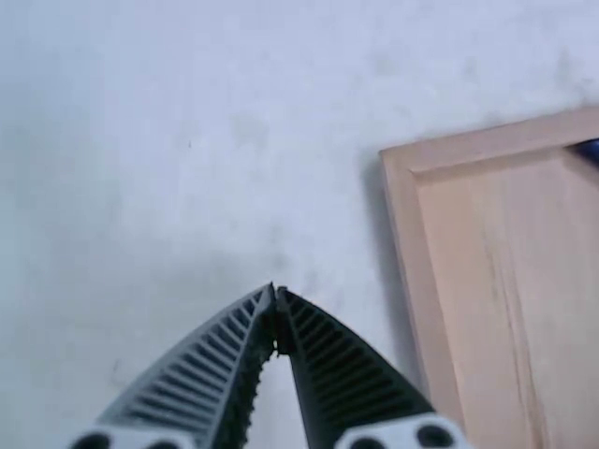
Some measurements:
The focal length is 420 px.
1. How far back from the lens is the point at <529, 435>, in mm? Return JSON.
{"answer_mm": 136}
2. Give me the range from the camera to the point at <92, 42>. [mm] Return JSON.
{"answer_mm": 147}
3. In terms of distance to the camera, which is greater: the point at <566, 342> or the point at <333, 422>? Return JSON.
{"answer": "point at <566, 342>"}
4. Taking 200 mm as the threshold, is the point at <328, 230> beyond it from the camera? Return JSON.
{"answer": false}
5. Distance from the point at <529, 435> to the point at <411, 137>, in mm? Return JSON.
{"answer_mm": 104}
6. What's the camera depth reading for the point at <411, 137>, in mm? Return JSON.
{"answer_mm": 141}
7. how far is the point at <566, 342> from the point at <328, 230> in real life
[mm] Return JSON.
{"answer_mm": 85}
